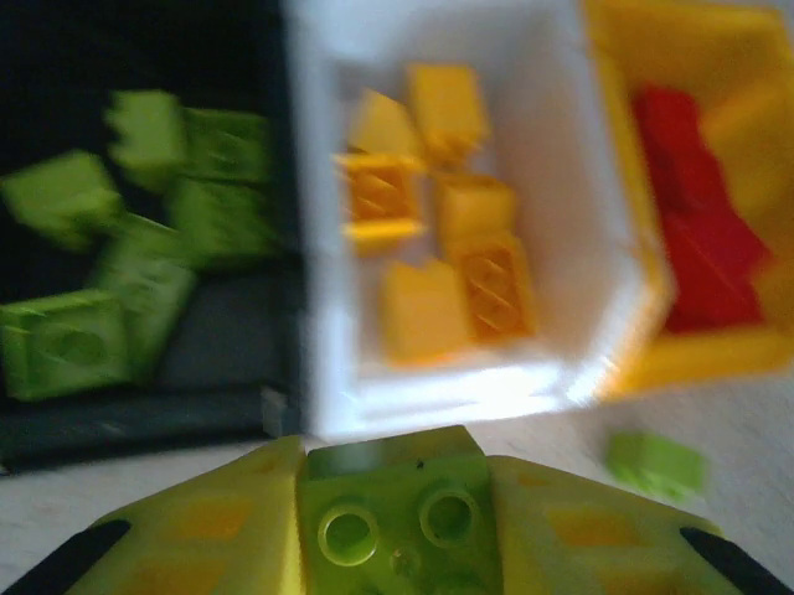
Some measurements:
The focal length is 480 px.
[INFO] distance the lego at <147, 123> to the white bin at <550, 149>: 17.0 centimetres
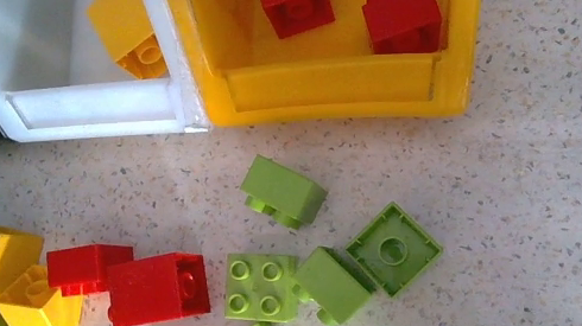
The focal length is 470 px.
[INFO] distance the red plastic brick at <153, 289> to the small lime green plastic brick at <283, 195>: 7.8 centimetres
